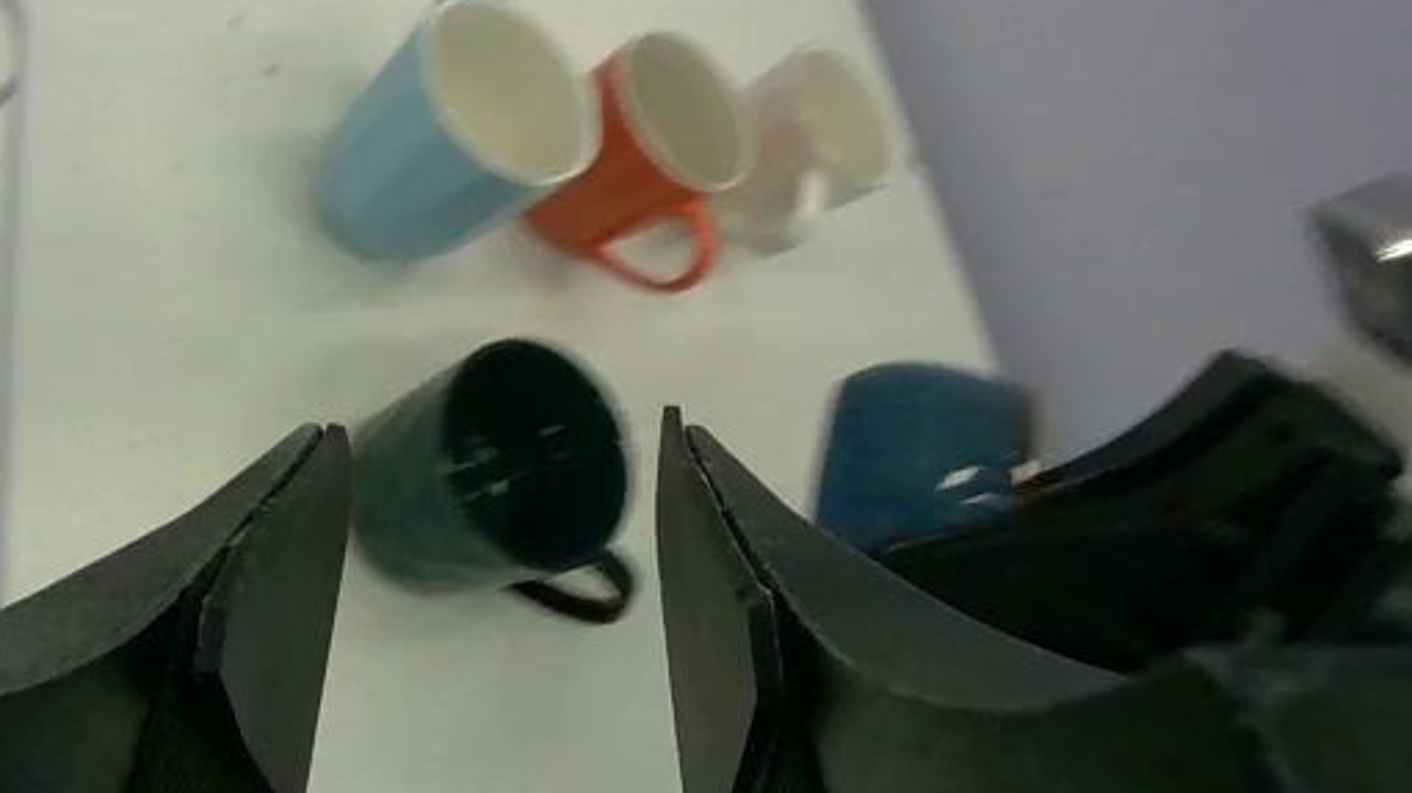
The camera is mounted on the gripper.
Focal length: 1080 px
Input: Width of the light blue mug at column 415, row 192 please.
[A] 34 millimeters
[B] 73 millimeters
[C] 7 millimeters
[D] 16 millimeters
Output: B
Input: What's the distance to the light blue mug at column 415, row 192 from the camera position?
[A] 685 millimeters
[B] 418 millimeters
Output: B
Input: Longest side of the light blue mug at column 415, row 192 — how long?
[A] 71 millimeters
[B] 121 millimeters
Output: B
Input: At what distance from the camera does the orange cup at column 661, row 164 appear?
[A] 472 millimeters
[B] 890 millimeters
Output: A
Input: Based on this photo, what's the distance between the orange cup at column 661, row 164 and the light blue mug at column 415, row 192?
[A] 227 millimeters
[B] 116 millimeters
Output: B
